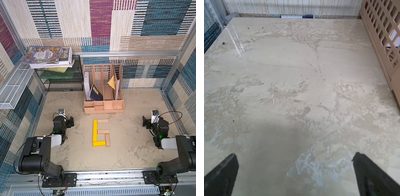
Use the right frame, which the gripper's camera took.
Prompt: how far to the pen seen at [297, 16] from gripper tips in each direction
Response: Approximately 0.9 centimeters left, 11.2 centimeters up and 37.0 centimeters forward.

